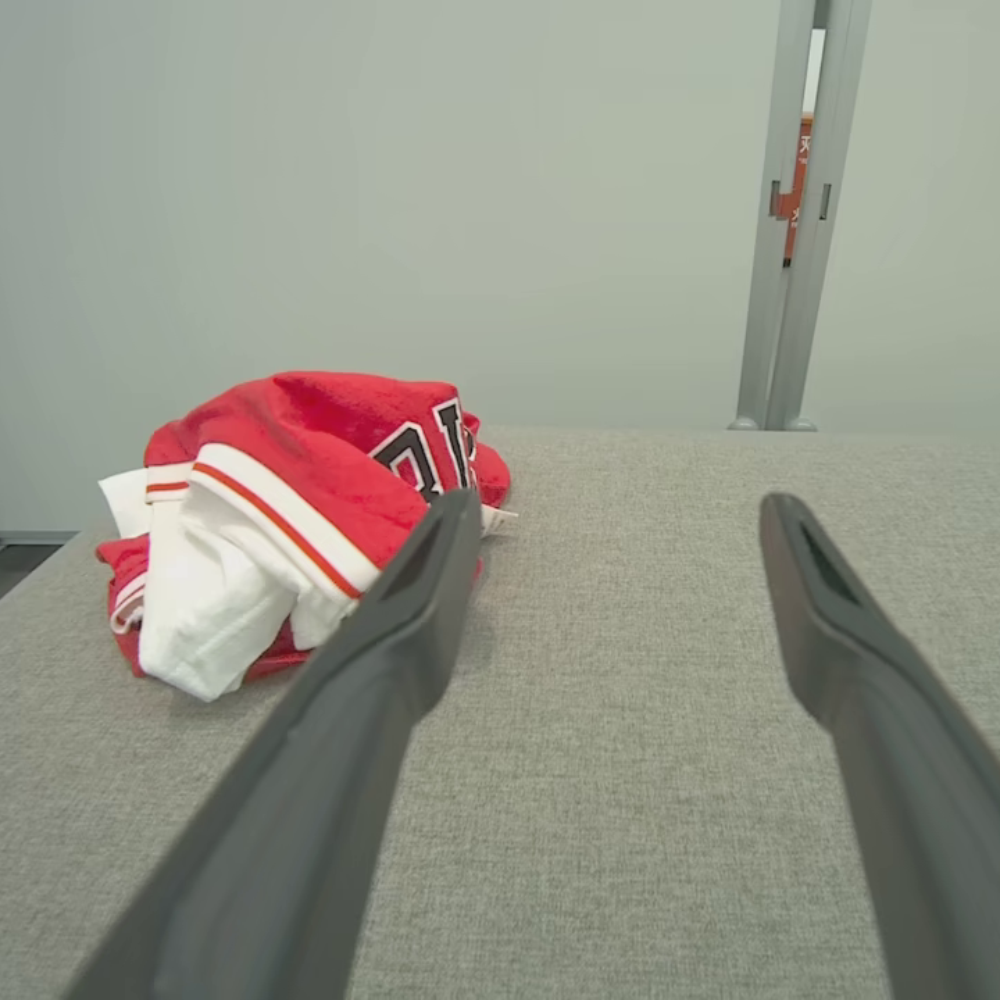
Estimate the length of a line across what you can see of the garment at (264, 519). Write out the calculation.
Actual span: about 16.5 cm
Edge pixels: (112, 626), (454, 388)
Apparent span = sqrt((454 - 112)^2 + (626 - 388)^2) = 417 px
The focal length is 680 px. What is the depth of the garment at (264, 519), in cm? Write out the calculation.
Distance from the camera = focal length * actual span / apparent span = 680 * 16.5 / 417 = 26.9 cm
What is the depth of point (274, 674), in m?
0.27
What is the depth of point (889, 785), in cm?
6.5
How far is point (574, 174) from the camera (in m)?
0.67
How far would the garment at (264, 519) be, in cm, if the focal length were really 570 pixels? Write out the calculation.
Distance from the camera = focal length * actual span / apparent span = 570 * 16.5 / 417 = 22.6 cm
